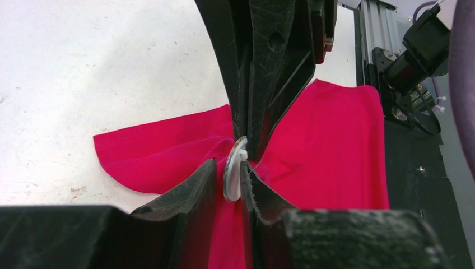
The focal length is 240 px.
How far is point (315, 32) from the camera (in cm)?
14.2
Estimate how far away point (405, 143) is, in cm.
40.9
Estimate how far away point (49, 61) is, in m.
0.334
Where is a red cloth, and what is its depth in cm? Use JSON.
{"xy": [330, 140], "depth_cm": 37.4}
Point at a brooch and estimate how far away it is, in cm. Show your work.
Position in the image: (232, 176)
Edge pixels: (229, 201), (240, 137)
Apparent size = √((240 - 229)² + (201 - 137)²) = 65 px
Actual size ≈ 4.0 cm
Depth = focal length · actual size / apparent size = 240 · 4.0 / 65 = 14.8 cm
